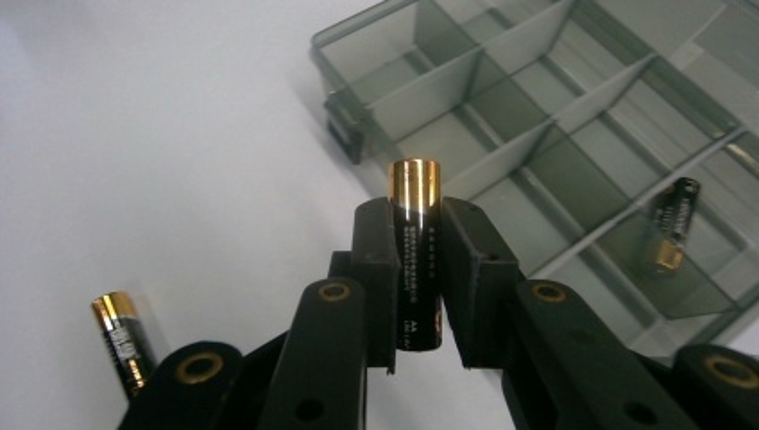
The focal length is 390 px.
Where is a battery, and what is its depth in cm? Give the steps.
Position in the image: (414, 260)
Endpoints: (416, 160), (416, 350)
Apparent size = 350 - 160 = 190 px
Real size: about 4.4 cm
Depth = focal length * real size / apparent size = 390 * 4.4 / 190 = 9.0 cm
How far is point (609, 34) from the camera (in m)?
0.196
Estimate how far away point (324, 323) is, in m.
0.060
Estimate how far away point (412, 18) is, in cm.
20.9
